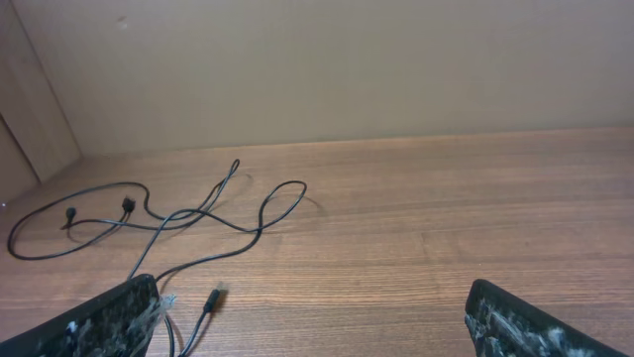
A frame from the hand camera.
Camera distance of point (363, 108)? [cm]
60.8 centimeters
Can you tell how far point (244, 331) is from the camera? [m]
0.280 meters
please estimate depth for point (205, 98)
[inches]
23.9 inches
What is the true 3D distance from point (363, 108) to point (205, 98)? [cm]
29.9 centimeters
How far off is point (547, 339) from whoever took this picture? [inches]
2.5 inches
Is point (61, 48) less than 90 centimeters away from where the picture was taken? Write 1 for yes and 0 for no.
1
